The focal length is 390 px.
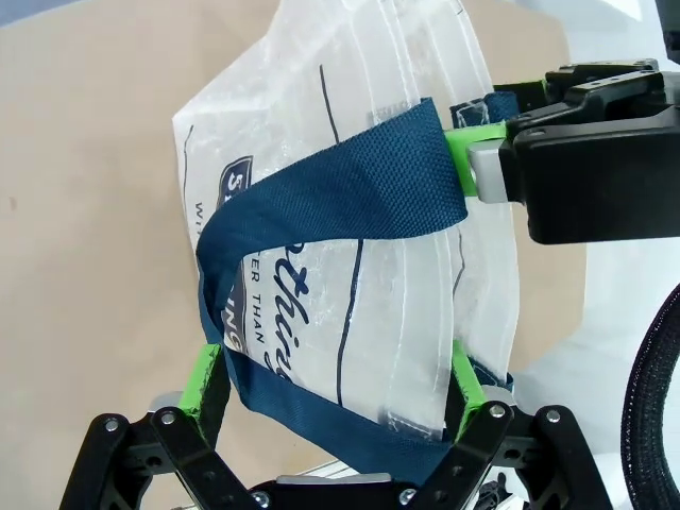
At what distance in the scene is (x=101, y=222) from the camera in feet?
1.06

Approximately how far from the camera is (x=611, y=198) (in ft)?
0.26

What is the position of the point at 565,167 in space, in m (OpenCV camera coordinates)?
(0.060, -0.025, 0.084)

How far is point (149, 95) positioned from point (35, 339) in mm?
270

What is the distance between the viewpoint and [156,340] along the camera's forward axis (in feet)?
1.18

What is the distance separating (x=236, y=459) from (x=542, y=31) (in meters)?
0.85

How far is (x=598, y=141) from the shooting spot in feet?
0.25

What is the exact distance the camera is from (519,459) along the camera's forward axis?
91 mm

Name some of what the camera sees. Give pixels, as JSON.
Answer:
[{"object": "navy strap", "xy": [352, 202]}]

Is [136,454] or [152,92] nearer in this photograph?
[136,454]

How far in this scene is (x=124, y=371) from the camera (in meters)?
0.35

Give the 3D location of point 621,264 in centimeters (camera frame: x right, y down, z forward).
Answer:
(66.8, 0.2, 71.5)

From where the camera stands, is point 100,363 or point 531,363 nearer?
point 100,363

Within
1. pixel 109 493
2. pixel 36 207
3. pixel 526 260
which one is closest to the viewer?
pixel 109 493

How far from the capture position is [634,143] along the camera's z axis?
0.233 ft

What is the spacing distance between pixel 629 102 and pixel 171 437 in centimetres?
17.0

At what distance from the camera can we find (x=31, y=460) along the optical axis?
0.30 m

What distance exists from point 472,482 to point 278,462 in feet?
1.45
